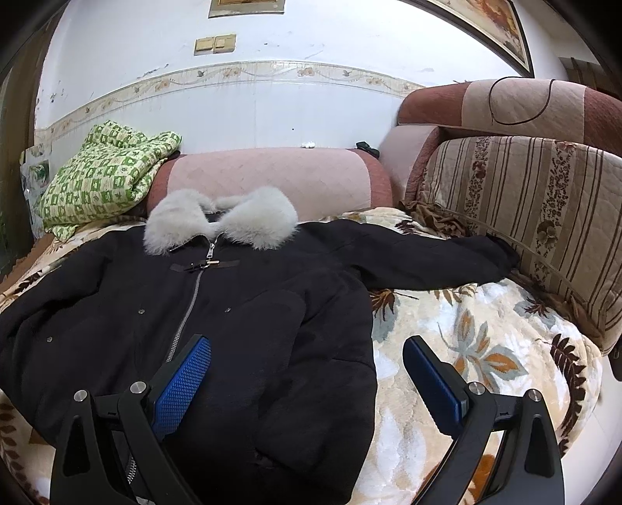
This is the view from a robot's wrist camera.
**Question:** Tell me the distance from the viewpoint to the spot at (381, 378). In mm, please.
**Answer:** 210 mm

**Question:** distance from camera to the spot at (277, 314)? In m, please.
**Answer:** 0.184 m

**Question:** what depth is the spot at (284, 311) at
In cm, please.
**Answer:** 18.7 cm

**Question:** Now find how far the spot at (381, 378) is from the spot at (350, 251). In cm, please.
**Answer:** 22.1 cm

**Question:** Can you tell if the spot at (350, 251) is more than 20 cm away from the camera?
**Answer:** yes

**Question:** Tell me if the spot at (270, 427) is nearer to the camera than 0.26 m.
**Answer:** yes

